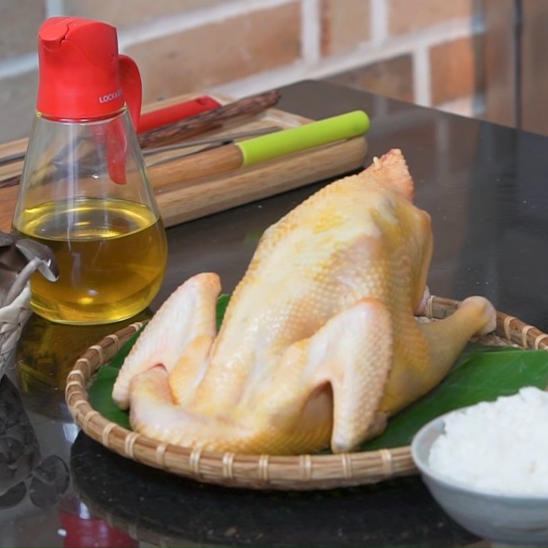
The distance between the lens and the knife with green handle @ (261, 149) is 6 feet.
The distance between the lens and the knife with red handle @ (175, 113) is 6 feet.
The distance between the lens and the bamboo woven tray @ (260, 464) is 4 feet.
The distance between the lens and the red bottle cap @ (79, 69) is 4 feet.
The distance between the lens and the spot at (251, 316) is 4 feet.
